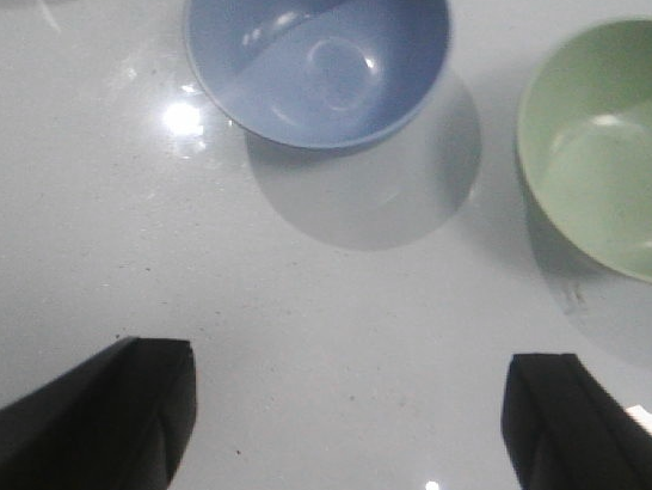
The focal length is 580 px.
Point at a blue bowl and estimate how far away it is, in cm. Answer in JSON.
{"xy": [314, 69], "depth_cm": 35.2}
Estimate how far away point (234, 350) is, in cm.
31.2
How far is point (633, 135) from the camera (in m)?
0.345
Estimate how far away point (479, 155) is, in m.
0.341
